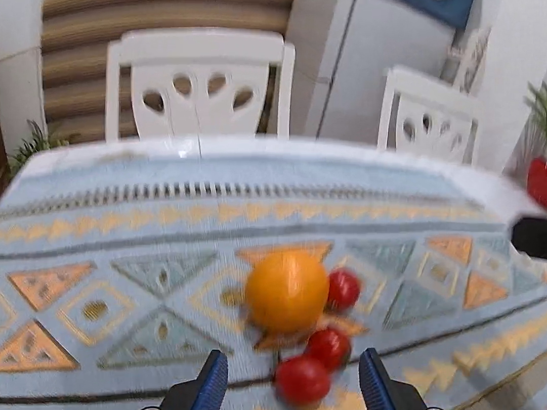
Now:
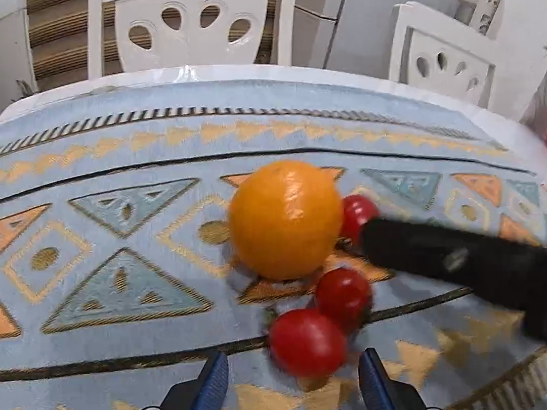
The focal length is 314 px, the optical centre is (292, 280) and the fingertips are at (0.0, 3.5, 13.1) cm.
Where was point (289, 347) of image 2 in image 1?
[289, 382]
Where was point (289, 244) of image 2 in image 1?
[289, 307]
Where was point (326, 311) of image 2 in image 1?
[316, 356]
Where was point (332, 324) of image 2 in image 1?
[321, 365]
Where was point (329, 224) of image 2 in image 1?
[318, 294]
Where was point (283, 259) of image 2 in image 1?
[284, 318]
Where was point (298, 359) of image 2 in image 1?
[296, 391]
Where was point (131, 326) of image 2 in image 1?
[172, 367]
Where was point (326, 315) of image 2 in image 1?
[316, 358]
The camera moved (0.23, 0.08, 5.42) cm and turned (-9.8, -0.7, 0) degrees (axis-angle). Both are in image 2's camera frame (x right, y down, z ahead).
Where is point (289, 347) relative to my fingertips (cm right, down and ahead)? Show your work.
Same point in image 1: (289, 382)
Lens distortion: too large to triangulate
Depth ≈ 11.7 cm
Right of the camera = (x − centre x) × depth ÷ focal length = (289 − 292) × 11.7 ÷ 314 = -0.1 cm
Down from the camera = (y − centre y) × depth ÷ focal length = (347 − 280) × 11.7 ÷ 314 = 2.5 cm
From the fingertips = (right, down, depth) − fingertips = (-0.1, 2.5, 11.7) − (0.0, 3.5, 13.1) = (-0.1, -1.0, -1.4) cm
Between the fingers? maybe
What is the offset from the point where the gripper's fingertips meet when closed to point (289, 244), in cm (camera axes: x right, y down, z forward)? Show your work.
Same point in image 1: (289, 307)
Lens distortion: small
Without the rotation = (289, 307) rotated by (9.8, 0.7, 0) degrees = (293, 253)
Shift in y = 253 − 244 = 9 px, too small to triangulate
Depth ≈ 12.6 cm
Right of the camera = (x − centre x) × depth ÷ focal length = (289 − 292) × 12.6 ÷ 314 = -0.1 cm
Down from the camera = (y − centre y) × depth ÷ focal length = (244 − 280) × 12.6 ÷ 314 = -1.4 cm
From the fingertips = (right, down, depth) − fingertips = (-0.1, -1.4, 12.6) − (0.0, 3.5, 13.1) = (-0.1, -4.9, -0.5) cm
Between the fingers? no
